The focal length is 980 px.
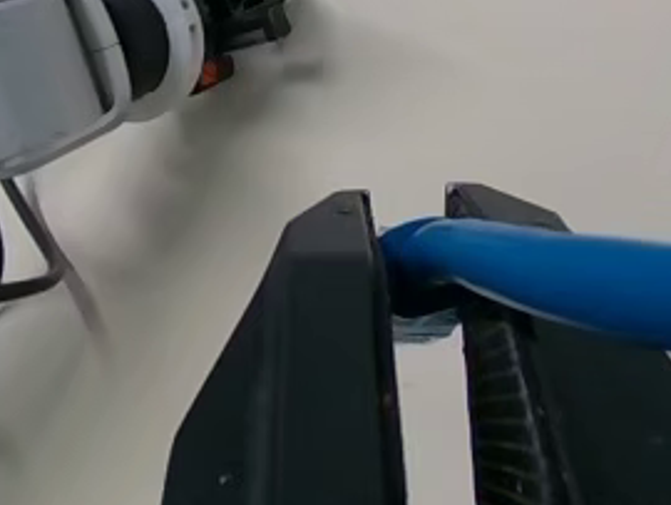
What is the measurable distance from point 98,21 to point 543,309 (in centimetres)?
26.8

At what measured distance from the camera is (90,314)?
0.343 metres

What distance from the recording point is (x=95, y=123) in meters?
0.317

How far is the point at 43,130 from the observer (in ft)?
0.983

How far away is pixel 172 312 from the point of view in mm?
326

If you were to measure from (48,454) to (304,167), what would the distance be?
0.126 m

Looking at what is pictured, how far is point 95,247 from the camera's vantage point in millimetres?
369

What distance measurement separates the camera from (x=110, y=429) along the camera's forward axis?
0.987 feet

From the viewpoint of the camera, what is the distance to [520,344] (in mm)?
71

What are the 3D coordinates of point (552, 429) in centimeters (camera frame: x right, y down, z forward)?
(1.4, 1.1, 6.5)

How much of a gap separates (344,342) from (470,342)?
0.55 inches

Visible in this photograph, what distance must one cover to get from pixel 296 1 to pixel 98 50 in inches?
5.82

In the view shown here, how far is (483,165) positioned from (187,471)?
0.249 metres

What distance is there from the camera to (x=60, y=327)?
13.57 inches

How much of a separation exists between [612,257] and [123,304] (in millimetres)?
291

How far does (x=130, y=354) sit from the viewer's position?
32.0 cm

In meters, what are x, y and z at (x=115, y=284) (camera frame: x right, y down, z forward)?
(-0.078, 0.011, 0.348)

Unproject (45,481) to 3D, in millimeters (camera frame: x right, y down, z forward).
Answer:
(-85, 67, 297)
